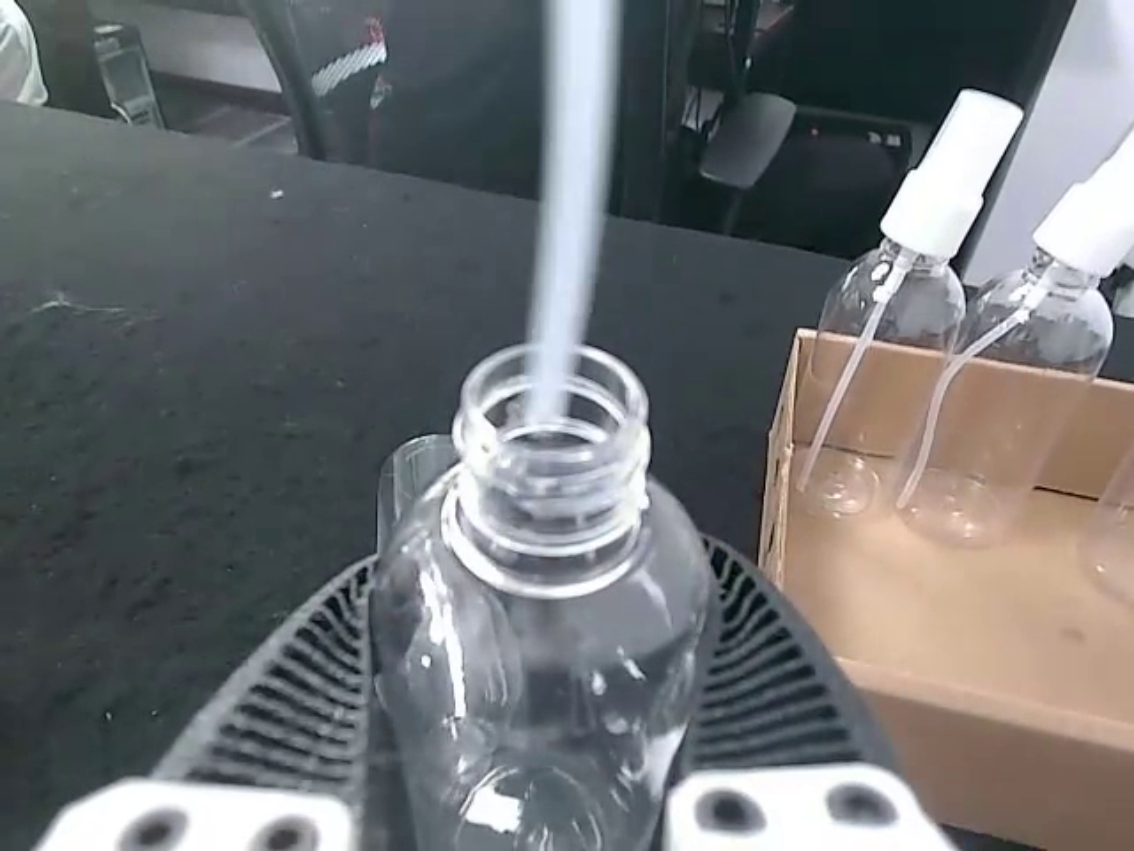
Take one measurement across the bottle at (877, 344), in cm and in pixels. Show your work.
Actual span ≈ 13.5 cm
Edges: (804, 494), (998, 98)
Span in the image = √((998 − 804)² + (494 − 98)²) = 441 px
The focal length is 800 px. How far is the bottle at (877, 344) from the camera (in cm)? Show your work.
Depth = focal length × actual span ÷ span in the image = 800 × 13.5 ÷ 441 = 24.5 cm
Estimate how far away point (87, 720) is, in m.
0.222
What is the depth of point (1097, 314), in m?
0.238
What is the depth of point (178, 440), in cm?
30.3
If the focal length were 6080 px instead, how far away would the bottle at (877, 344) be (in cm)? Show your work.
Depth = focal length × actual span ÷ span in the image = 6080 × 13.5 ÷ 441 = 186.1 cm
